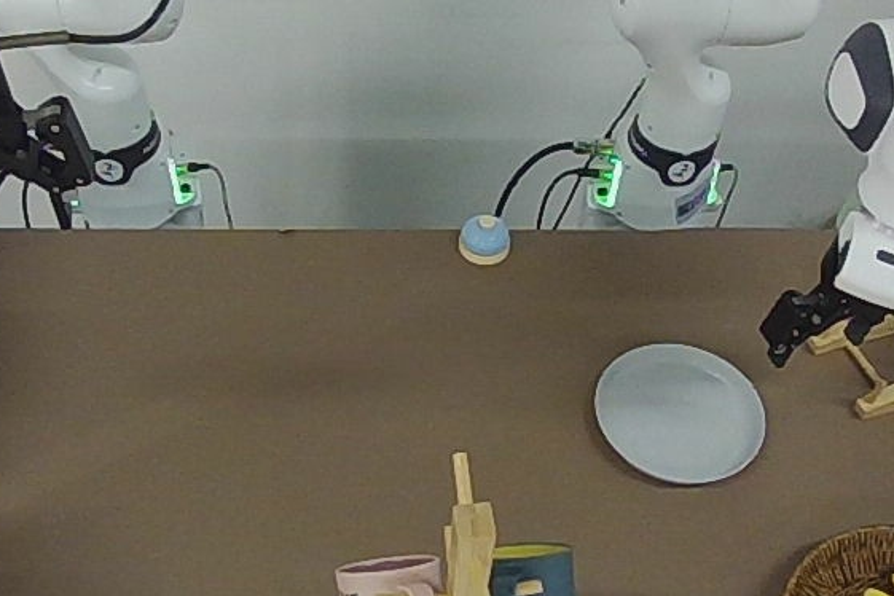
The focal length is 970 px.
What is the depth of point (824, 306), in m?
0.910
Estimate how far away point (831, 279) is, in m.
0.890
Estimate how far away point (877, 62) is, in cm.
78.1
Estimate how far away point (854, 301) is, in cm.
88.5
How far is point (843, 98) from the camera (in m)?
0.816
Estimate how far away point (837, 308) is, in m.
0.920
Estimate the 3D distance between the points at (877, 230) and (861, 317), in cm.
19.5
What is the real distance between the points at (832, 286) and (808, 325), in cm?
5.5
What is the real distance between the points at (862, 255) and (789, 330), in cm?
12.3
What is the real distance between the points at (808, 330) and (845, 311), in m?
0.037
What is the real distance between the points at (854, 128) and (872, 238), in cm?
9.2
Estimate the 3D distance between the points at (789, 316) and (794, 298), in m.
0.017
